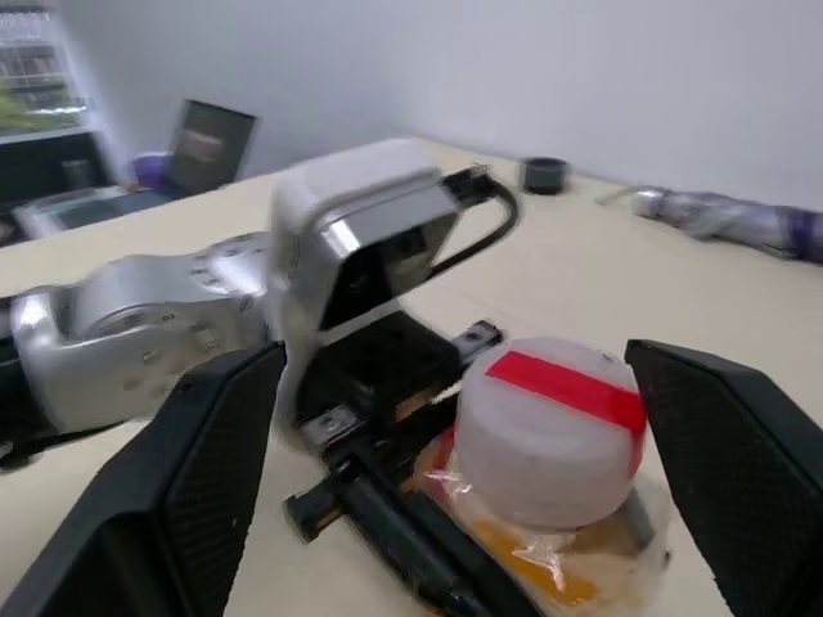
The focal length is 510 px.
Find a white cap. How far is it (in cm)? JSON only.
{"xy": [549, 431], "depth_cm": 10.7}
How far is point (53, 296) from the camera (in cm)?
19.1
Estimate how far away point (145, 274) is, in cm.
20.0
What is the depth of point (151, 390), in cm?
19.8
